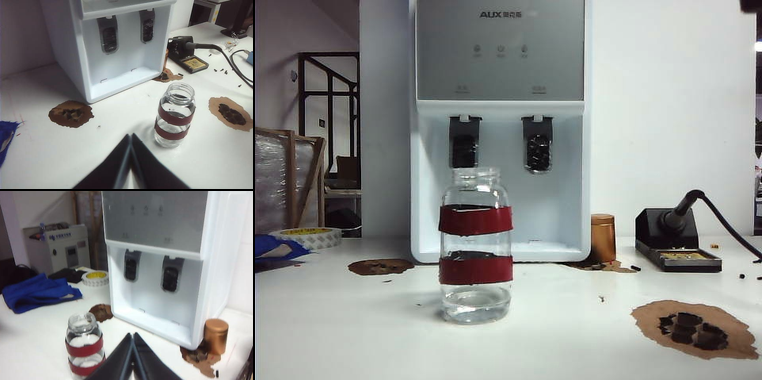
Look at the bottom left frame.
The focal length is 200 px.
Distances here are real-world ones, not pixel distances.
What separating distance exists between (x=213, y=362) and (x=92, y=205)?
6.309 feet

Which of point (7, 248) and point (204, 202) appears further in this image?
point (7, 248)

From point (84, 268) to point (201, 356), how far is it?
26.12 inches

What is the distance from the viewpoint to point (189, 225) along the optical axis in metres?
0.317

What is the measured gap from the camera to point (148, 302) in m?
0.504

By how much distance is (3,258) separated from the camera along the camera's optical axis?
3.305 m

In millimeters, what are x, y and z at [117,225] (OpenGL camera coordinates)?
(-18, 124, -405)

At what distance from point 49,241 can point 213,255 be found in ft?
5.383

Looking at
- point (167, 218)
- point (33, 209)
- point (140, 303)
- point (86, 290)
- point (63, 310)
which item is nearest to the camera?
point (167, 218)

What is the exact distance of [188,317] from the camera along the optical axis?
0.446 m

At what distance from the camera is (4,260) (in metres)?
3.321

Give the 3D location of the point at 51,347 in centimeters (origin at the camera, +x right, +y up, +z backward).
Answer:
(-16.6, -13.8, -44.3)

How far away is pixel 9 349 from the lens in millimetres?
445

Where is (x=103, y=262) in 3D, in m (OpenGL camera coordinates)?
(-0.256, 0.247, -2.163)

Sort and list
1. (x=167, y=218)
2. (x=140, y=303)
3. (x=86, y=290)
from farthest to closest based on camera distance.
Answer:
1. (x=86, y=290)
2. (x=140, y=303)
3. (x=167, y=218)

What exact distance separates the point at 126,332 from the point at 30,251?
6.013ft

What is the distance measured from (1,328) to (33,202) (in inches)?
67.69

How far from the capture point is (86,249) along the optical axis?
2.034 m

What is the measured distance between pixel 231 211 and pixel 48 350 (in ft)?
1.517

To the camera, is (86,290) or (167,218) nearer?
(167,218)

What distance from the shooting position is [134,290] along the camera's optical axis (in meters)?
0.517

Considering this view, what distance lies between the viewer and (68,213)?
2.141 meters

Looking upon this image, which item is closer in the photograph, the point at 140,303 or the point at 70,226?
the point at 140,303
